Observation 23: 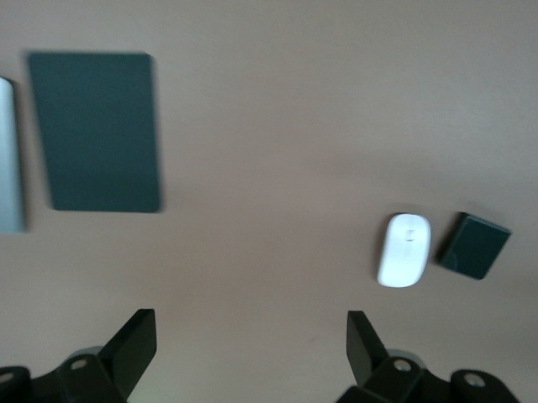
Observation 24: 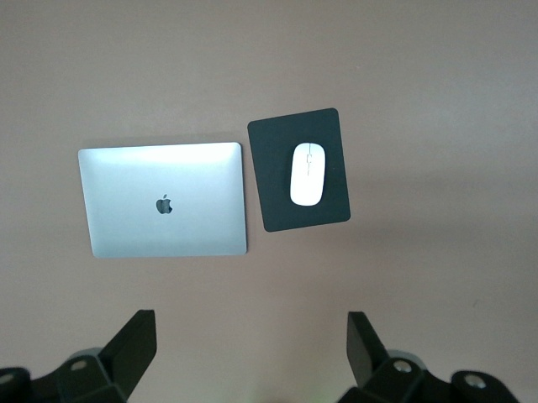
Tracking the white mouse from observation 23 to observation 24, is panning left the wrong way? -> no
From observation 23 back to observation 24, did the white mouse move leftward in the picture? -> yes
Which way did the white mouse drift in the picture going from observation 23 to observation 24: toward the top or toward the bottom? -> toward the top
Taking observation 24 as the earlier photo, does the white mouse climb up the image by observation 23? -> no
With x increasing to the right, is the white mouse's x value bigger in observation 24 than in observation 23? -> no
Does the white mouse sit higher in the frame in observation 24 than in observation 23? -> yes
